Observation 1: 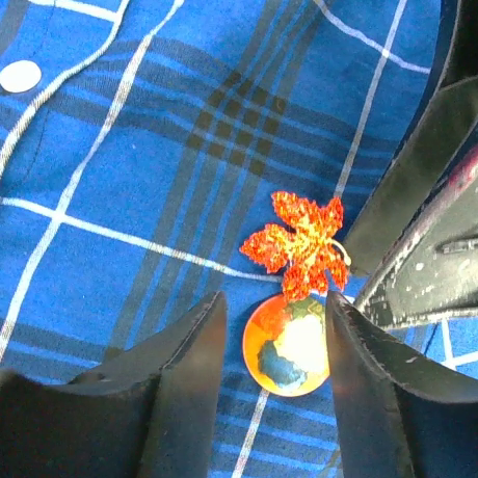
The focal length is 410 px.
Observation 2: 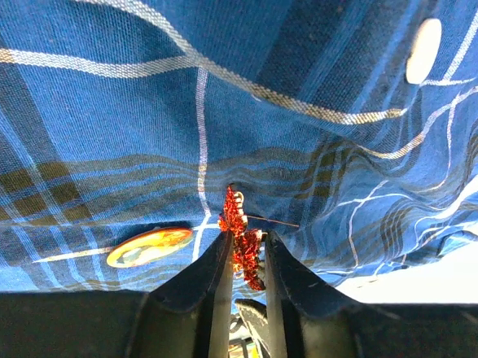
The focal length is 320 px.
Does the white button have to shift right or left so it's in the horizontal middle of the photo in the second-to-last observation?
right
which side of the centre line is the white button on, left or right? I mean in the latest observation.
right
